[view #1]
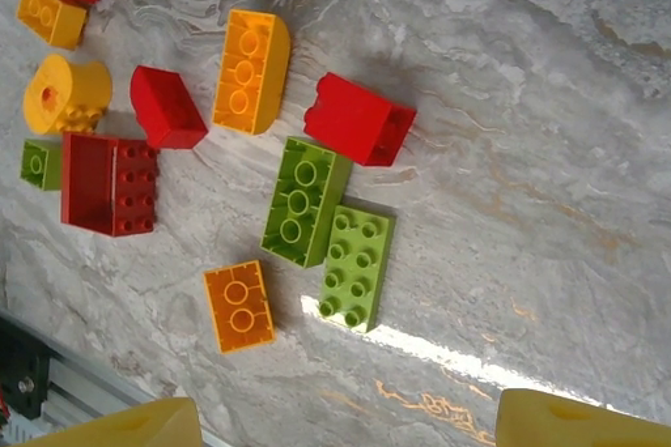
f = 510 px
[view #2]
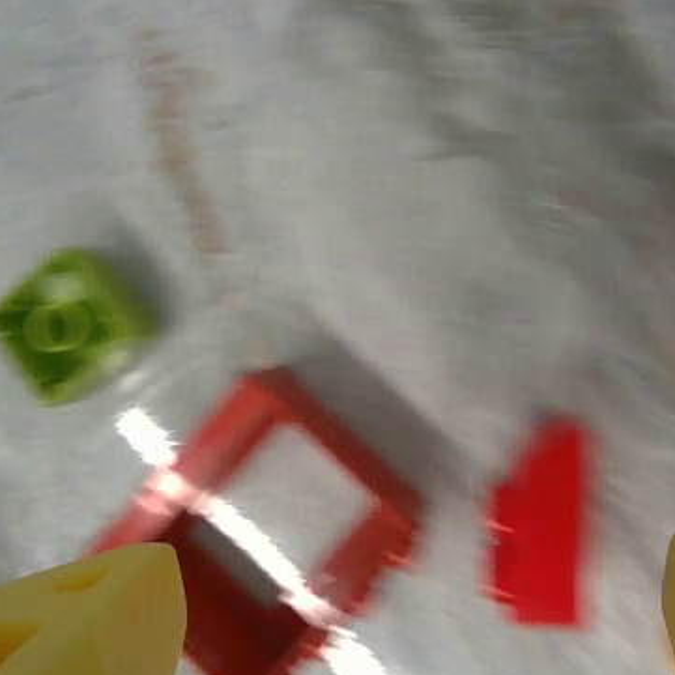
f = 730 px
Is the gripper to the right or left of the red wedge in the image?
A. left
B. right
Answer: A
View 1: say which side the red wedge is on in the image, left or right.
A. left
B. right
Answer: A
